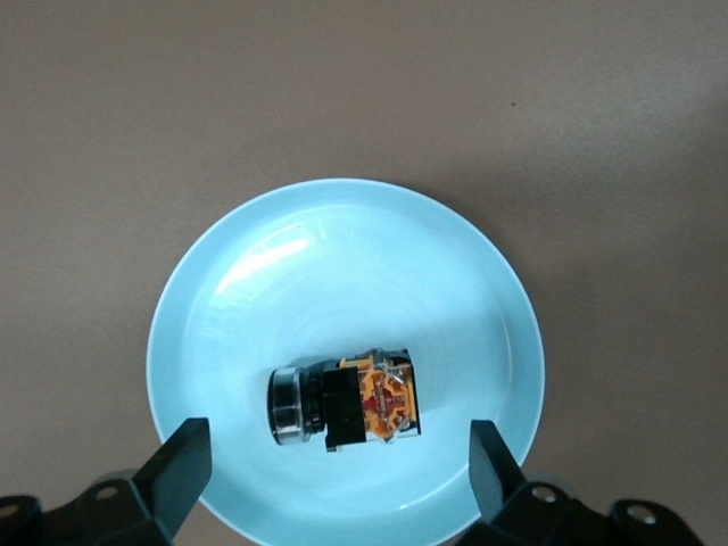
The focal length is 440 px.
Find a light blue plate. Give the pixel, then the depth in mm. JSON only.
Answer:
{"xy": [341, 263], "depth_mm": 212}

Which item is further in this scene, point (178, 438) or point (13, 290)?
point (13, 290)

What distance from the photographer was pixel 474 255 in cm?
20.2

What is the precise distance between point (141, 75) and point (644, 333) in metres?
0.278

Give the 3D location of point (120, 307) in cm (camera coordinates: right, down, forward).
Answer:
(-12.7, 1.5, 22.4)

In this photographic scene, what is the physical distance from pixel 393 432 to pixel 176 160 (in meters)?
0.165

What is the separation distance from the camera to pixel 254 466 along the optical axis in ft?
0.741

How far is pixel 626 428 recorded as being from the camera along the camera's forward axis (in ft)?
0.735

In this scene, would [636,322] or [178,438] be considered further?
[636,322]

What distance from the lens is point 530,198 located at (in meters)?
0.213

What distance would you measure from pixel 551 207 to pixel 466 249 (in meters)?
0.050

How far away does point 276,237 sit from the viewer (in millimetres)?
208

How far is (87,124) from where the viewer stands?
21.4 cm

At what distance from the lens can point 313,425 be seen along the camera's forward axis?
0.196 meters

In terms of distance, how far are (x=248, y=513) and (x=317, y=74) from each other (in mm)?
219

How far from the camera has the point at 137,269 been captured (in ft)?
0.727

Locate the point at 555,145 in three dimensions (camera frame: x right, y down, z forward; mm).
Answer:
(90, -64, 210)

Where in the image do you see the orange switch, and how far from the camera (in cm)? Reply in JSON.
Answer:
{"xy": [347, 404], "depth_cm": 19.4}
